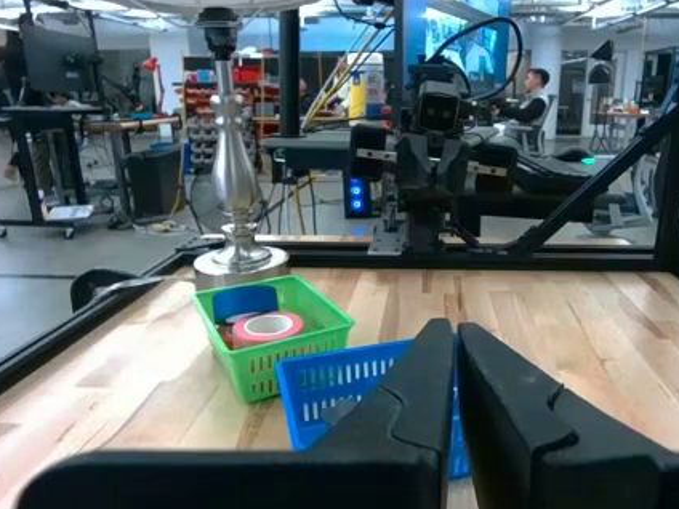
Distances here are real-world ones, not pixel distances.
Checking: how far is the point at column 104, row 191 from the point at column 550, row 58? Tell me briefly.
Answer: Estimated: 117.9 inches.
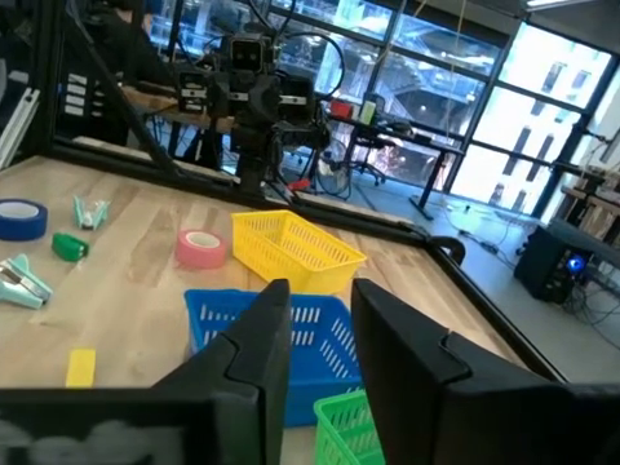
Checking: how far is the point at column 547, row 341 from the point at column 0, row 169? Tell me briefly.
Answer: Estimated: 119.3 inches.
